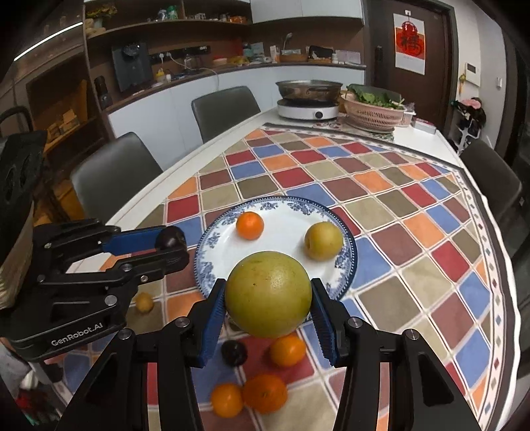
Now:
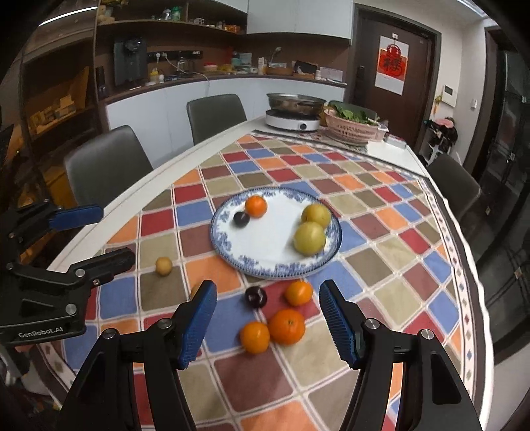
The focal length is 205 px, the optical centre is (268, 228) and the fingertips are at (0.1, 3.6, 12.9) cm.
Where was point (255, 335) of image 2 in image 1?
[224, 398]
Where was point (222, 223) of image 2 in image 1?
[209, 249]
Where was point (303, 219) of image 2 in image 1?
[306, 244]
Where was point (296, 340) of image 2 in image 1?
[274, 409]
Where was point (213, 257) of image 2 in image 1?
[195, 293]
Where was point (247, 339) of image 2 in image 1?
[217, 401]
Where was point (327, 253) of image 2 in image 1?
[335, 290]
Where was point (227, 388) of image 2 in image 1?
out of view
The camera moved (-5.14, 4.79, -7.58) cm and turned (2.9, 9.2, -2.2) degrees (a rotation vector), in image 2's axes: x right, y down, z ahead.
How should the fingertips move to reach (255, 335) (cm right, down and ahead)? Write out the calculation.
Same point in image 1: (224, 398)
Lens distortion: too large to triangulate
Estimated depth ≈ 18.9 cm
Right of the camera ≈ -1.3 cm
Down from the camera ≈ 10.9 cm
From the fingertips = (right, down, depth) − fingertips = (-1.3, 10.9, 18.9) − (0.1, 3.6, 12.9) = (-1.4, 7.3, 6.0) cm
Is that point where the fingertips would close? no
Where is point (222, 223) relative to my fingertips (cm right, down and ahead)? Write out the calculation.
Same point in image 1: (209, 249)
Lens distortion: small
Without the rotation = (209, 249) rotated by (-2.9, -9.2, 2.2) degrees = (170, 258)
Disparity in x = 170 − 222 = -52 px
Pixels from centre = 170 − 268 = -98 px
Depth = (focal length × move right − pixels from centre × move ahead) ÷ disparity = (205 × (-5.14) − (-98) × (-7.58)) ÷ (-52) = (-1053.7 − 742.84) ÷ (-52) = -1796.54 ÷ (-52) = 34.5 cm
Right of the camera = (x − centre x) × depth ÷ focal length = (222 − 268) × 34.5 ÷ 205 = -7.7 cm
Down from the camera = (y − centre y) × depth ÷ focal length = (223 − 228) × 34.5 ÷ 205 = -0.8 cm
From the fingertips = (right, down, depth) − fingertips = (-7.7, -0.8, 34.5) − (0.1, 3.6, 12.9) = (-7.8, -4.4, 21.6) cm
Is that point where the fingertips would close? no
